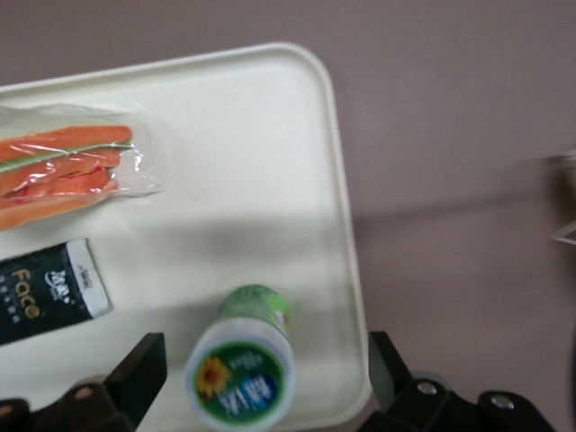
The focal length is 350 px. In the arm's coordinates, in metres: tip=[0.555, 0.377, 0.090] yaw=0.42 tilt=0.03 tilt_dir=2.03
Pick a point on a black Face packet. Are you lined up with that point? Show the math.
Black Face packet: pixel (49, 291)
Where the gripper would land: (271, 329)
Gap right in the image ≈ -0.142 m
Gap up in the image ≈ 0.004 m
Image right, in the arm's axes = (cos(yaw), sin(yaw)) = (cos(0.42), sin(0.42)) = (0.913, 0.408)
Image up, in the arm's axes = (-sin(yaw), cos(yaw)) = (-0.408, 0.913)
Move = gap right × image right + gap up × image up = -0.142 × (0.913, 0.408) + 0.004 × (-0.408, 0.913) = (-0.131, -0.054) m
Goal = tip + move = (0.555, 0.377) + (-0.131, -0.054) = (0.424, 0.323) m
Length of the move = √((-0.131)² + (-0.054)²) = 0.142 m
Lined up (within 0.02 m)? 0.142 ≥ 0.02, so no
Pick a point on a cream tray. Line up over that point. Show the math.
Cream tray: pixel (251, 154)
Where the gripper would land: (271, 329)
Gap right in the image ≈ -0.016 m
Gap up in the image ≈ 0.088 m
Image right, in the arm's axes = (cos(yaw), sin(yaw)) = (cos(0.42), sin(0.42)) = (0.913, 0.408)
Image up, in the arm's axes = (-sin(yaw), cos(yaw)) = (-0.408, 0.913)
Move = gap right × image right + gap up × image up = -0.016 × (0.913, 0.408) + 0.088 × (-0.408, 0.913) = (-0.051, 0.074) m
Goal = tip + move = (0.555, 0.377) + (-0.051, 0.074) = (0.504, 0.451) m
Length of the move = √((-0.051)² + 0.074²) = 0.090 m
Lined up before moving (within 0.02 m)? 0.090 ≥ 0.02, so no
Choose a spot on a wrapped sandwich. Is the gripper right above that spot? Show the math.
Wrapped sandwich: pixel (68, 170)
Where the gripper would land: (271, 329)
Gap right in the image ≈ -0.114 m
Gap up in the image ≈ 0.078 m
Image right, in the arm's axes = (cos(yaw), sin(yaw)) = (cos(0.42), sin(0.42)) = (0.913, 0.408)
Image up, in the arm's axes = (-sin(yaw), cos(yaw)) = (-0.408, 0.913)
Move = gap right × image right + gap up × image up = -0.114 × (0.913, 0.408) + 0.078 × (-0.408, 0.913) = (-0.136, 0.025) m
Goal = tip + move = (0.555, 0.377) + (-0.136, 0.025) = (0.419, 0.402) m
Length of the move = √((-0.136)² + 0.025²) = 0.138 m
Lined up (within 0.02 m)? 0.138 ≥ 0.02, so no
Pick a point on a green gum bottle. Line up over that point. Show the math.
Green gum bottle: pixel (243, 360)
Where the gripper would land: (271, 329)
Gap right in the image ≈ -0.012 m
Gap up in the image ≈ -0.012 m
Image right, in the arm's axes = (cos(yaw), sin(yaw)) = (cos(0.42), sin(0.42)) = (0.913, 0.408)
Image up, in the arm's axes = (-sin(yaw), cos(yaw)) = (-0.408, 0.913)
Move = gap right × image right + gap up × image up = -0.012 × (0.913, 0.408) + (-0.012) × (-0.408, 0.913) = (-0.006, -0.016) m
Goal = tip + move = (0.555, 0.377) + (-0.006, -0.016) = (0.549, 0.361) m
Length of the move = √((-0.006)² + (-0.016)²) = 0.017 m
Lined up before moving (within 0.02 m)? 0.017 < 0.02, so yes
